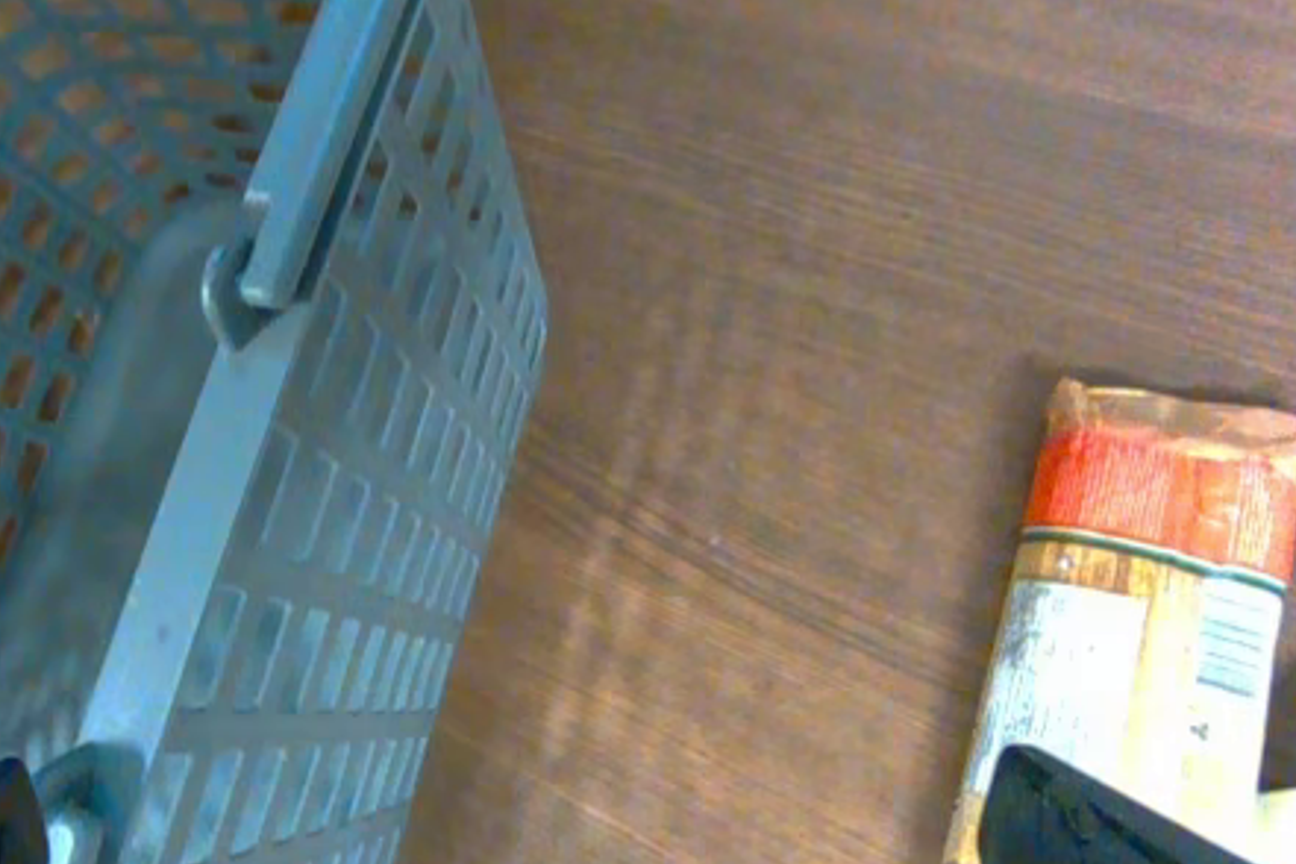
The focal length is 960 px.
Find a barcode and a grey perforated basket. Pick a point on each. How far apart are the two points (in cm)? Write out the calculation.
Barcode: pixel (1238, 624), depth ≈ 32.9 cm
Grey perforated basket: pixel (63, 289), depth ≈ 45.6 cm
Offset across the image ≈ 49.0 cm
Depth offset = 45.6 - 32.9 = 12.7 cm
Distance = √(offset across the image² + depth offset²) = √(49.0² + 12.7²) = 50.6 cm
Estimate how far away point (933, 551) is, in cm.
39.1
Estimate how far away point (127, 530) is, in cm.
46.0
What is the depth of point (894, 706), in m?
0.379
